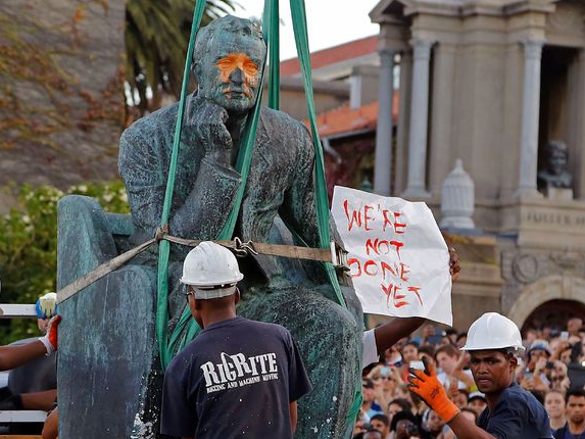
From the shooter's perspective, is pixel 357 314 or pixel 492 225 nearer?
pixel 357 314

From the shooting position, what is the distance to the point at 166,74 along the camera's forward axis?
38681mm

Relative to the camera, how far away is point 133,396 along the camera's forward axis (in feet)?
23.7

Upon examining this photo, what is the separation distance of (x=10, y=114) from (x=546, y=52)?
18416mm

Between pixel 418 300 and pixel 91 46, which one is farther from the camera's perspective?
pixel 91 46

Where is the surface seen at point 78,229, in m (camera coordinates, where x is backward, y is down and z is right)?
(-7.81, 0.04, -0.88)

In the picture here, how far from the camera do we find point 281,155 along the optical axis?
7.65 m

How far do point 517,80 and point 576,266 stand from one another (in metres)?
5.38

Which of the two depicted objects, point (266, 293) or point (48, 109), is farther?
point (48, 109)

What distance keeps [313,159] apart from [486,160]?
38.7m

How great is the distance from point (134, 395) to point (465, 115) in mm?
39321

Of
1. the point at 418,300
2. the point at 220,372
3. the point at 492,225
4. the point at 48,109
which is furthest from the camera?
the point at 492,225

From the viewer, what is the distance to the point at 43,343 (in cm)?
871

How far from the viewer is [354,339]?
7357 mm

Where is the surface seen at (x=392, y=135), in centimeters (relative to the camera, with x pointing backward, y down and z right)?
(-5018, -223, 265)

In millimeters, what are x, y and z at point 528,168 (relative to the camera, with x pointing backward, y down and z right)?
(-44821, -1197, 5588)

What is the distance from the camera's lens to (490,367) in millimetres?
7935

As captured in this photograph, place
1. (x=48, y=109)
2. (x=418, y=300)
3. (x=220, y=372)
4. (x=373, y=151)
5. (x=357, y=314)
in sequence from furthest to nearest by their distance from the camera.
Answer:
(x=373, y=151)
(x=48, y=109)
(x=418, y=300)
(x=357, y=314)
(x=220, y=372)

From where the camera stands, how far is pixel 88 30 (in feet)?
108

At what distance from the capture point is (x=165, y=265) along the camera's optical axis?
7.43 m

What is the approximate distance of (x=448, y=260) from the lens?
9.71 meters

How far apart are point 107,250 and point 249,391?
139 cm

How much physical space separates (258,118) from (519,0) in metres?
37.8
